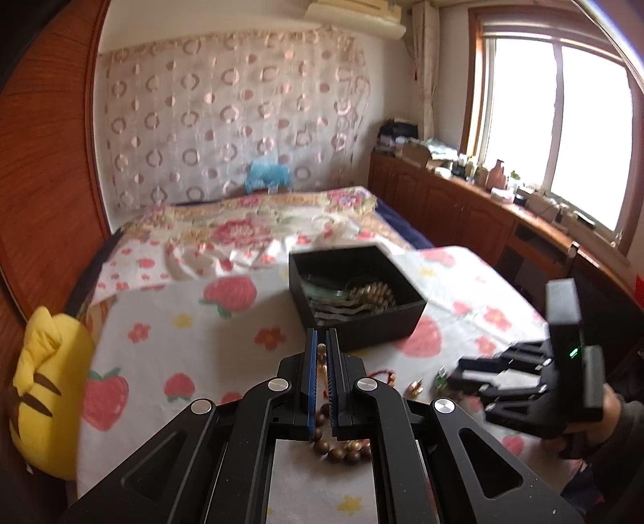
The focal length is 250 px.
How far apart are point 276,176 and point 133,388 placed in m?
1.98

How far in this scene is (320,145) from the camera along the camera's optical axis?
6.356ft

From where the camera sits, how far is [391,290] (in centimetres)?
31.5

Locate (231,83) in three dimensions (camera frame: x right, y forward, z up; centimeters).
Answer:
(-69.6, 139.5, 146.5)

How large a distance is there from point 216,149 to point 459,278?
6.419 feet

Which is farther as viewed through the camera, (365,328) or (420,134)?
(420,134)

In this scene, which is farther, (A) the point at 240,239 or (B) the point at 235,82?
(B) the point at 235,82

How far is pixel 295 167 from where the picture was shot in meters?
2.00

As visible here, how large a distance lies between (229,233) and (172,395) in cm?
95.2

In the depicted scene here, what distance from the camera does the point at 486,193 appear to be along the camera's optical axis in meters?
1.26

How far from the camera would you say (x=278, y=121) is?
5.686ft

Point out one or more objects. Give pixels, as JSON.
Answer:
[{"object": "dark sleeve", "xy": [620, 452]}, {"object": "small green light", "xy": [572, 354]}]

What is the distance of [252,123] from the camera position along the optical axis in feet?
5.48

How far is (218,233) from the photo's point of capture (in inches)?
41.44

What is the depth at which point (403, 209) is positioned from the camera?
1907 millimetres

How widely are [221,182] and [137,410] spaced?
201.6 cm

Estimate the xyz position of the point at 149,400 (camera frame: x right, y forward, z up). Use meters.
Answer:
(-0.176, 0.182, -0.128)

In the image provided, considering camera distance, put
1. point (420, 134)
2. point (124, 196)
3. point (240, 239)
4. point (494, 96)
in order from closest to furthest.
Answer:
1. point (240, 239)
2. point (494, 96)
3. point (124, 196)
4. point (420, 134)
